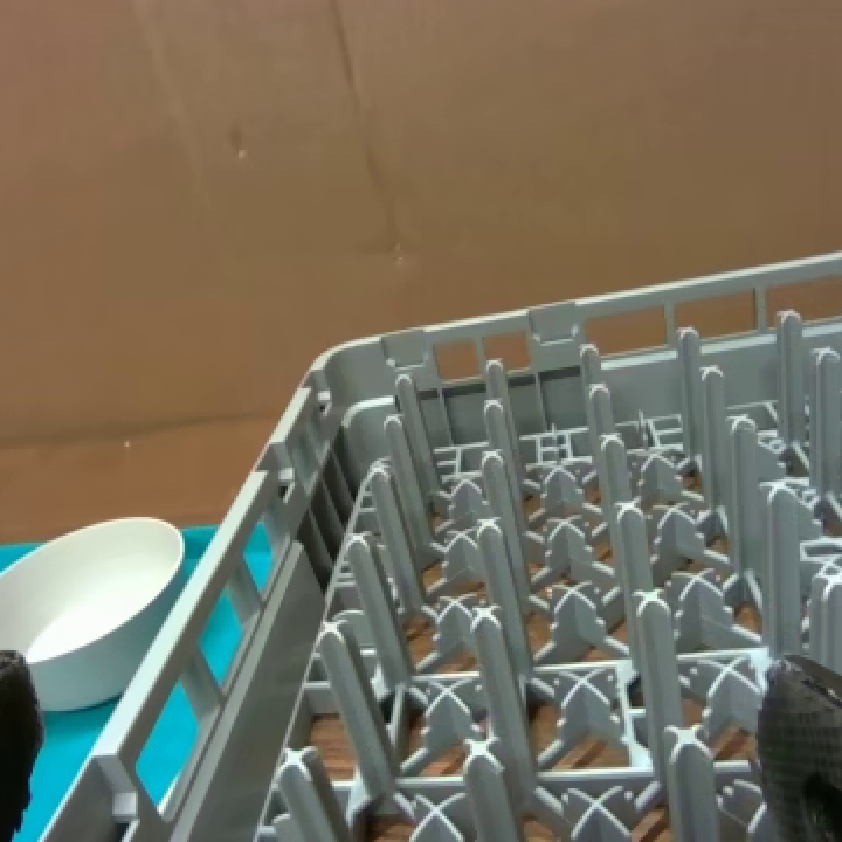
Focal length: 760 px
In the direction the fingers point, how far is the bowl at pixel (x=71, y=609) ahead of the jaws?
28.5 cm.
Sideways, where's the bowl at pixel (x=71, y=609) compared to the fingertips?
19.3 cm to the left.
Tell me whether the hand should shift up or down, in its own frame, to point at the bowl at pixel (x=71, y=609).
Down.
